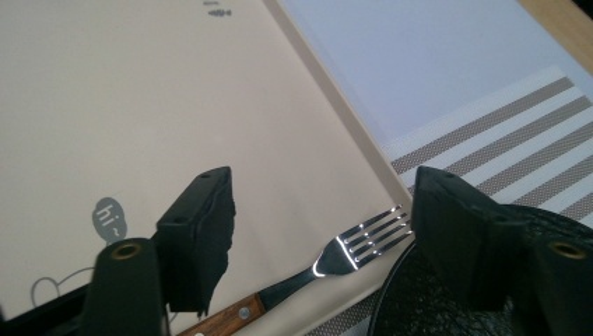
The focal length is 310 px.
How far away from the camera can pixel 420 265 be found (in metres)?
0.182

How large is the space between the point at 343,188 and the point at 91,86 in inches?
8.05

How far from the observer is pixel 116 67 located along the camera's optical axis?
0.238m

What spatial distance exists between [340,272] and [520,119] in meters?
0.206

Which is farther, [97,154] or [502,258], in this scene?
[97,154]

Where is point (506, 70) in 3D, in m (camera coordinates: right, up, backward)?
(0.195, 0.090, -0.279)

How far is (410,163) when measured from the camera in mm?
232

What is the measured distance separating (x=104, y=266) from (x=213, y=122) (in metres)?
0.176

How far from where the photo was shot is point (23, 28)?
0.802ft

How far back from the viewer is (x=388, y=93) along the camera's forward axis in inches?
10.11

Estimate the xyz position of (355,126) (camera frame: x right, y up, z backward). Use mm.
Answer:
(45, 31, -227)

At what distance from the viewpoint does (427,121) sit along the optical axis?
24.9 cm

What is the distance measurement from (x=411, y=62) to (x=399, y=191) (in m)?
0.131

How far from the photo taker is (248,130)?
0.746ft

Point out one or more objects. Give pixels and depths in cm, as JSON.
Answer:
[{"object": "fork", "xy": [336, 255], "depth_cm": 19.7}]

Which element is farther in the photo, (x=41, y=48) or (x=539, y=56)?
(x=539, y=56)

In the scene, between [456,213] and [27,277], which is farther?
[27,277]

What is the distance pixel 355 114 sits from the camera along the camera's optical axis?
0.748 ft
